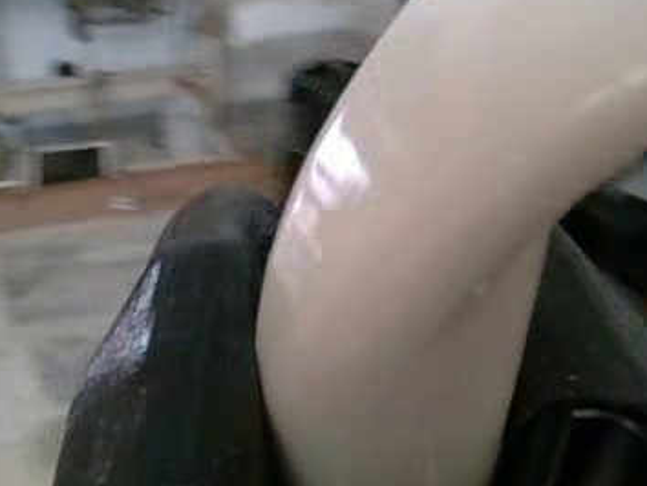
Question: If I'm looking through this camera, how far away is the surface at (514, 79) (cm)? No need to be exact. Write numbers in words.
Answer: Seven centimetres.

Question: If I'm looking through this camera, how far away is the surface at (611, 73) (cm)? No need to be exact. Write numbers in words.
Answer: Seven centimetres.

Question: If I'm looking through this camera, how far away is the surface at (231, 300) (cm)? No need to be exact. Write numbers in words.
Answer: Seven centimetres.

